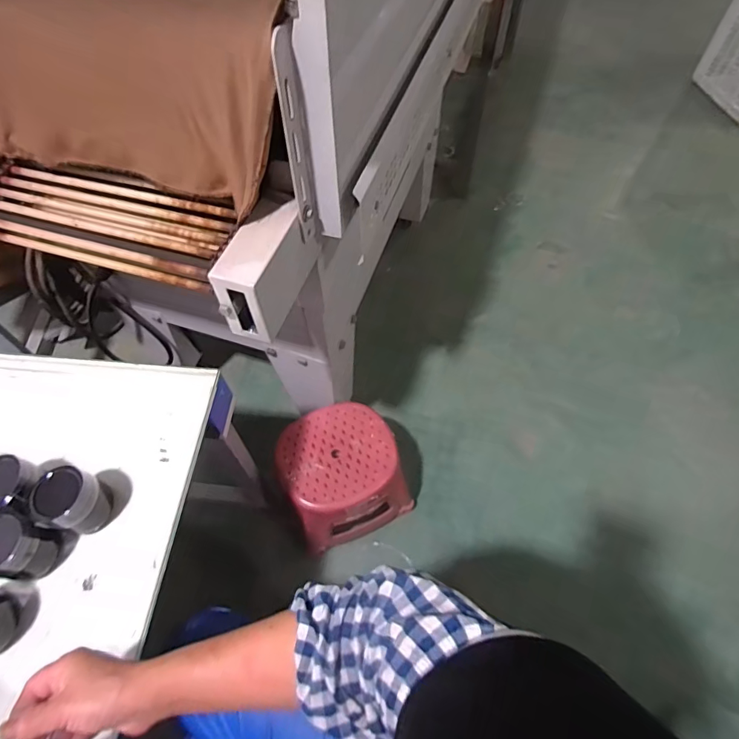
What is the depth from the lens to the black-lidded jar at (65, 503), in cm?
54.2
